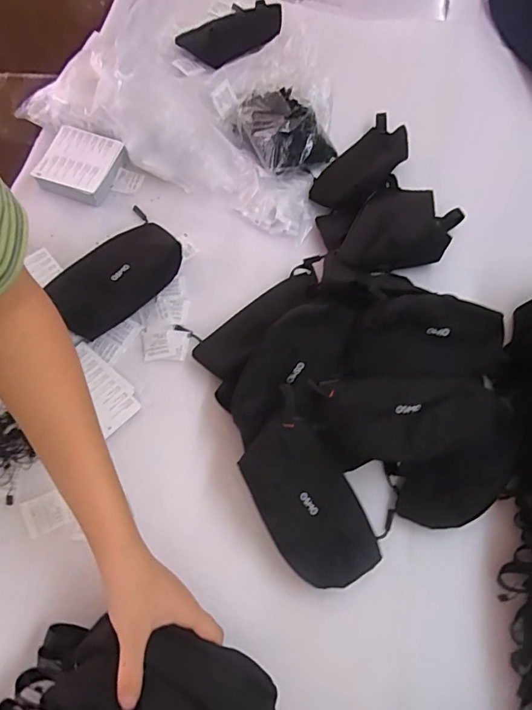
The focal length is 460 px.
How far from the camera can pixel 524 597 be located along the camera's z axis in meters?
0.50

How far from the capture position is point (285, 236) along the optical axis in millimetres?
663

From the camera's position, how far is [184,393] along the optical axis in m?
0.56

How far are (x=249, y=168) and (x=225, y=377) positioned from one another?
0.30 meters

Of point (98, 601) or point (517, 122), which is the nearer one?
point (98, 601)

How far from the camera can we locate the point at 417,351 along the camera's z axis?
1.668 ft

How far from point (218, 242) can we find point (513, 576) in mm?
543

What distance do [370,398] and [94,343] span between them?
34.0 cm

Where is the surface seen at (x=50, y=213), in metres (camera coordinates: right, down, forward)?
(-0.295, -0.194, 0.635)

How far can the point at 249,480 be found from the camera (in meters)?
0.48

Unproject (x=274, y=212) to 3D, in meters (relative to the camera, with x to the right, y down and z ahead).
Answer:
(0.012, -0.201, 0.654)

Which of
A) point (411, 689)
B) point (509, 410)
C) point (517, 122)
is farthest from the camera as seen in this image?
point (517, 122)

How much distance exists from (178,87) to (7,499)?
58.4cm

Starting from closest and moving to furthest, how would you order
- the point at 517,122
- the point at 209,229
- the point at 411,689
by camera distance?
1. the point at 411,689
2. the point at 209,229
3. the point at 517,122

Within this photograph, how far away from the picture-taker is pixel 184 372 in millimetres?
567

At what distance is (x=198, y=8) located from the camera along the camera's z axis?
0.85m

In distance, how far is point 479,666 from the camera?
19.12 inches

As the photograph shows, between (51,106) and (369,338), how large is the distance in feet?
1.85

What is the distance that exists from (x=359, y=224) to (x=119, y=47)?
0.41 metres

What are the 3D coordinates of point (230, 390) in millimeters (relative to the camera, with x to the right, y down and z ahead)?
(-42, 42, 543)

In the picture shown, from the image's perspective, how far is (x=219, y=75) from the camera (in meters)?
0.69

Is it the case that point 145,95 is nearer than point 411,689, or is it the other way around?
point 411,689
